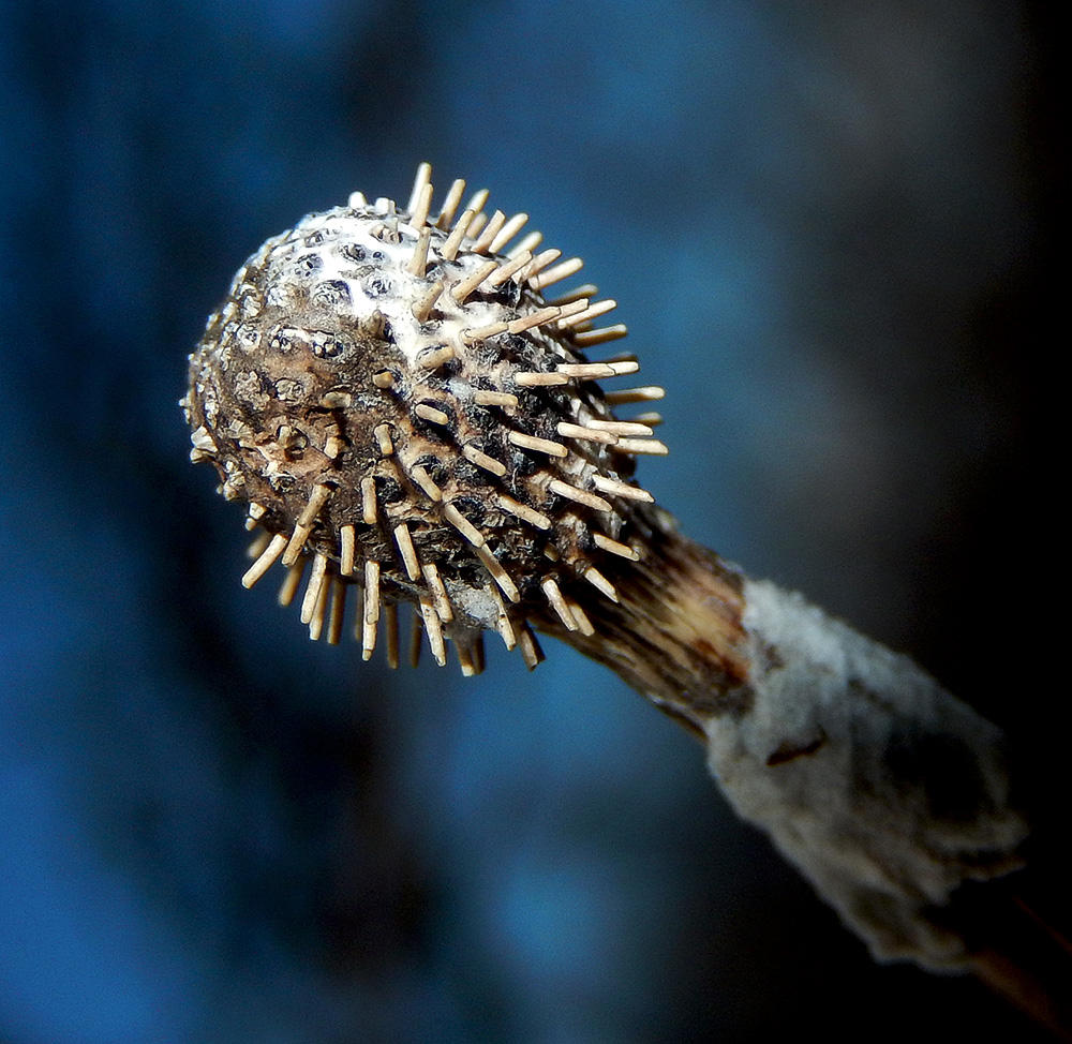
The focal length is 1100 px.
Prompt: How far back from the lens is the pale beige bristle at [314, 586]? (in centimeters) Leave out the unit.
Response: 3.3

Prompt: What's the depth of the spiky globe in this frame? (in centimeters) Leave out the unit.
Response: 3.1

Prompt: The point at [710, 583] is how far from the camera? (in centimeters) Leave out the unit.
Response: 4.0

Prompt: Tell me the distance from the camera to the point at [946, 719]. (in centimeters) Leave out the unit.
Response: 4.2

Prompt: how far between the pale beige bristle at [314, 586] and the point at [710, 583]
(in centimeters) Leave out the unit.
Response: 1.5

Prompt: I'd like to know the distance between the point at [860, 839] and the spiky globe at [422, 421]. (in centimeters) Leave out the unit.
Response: 2.5

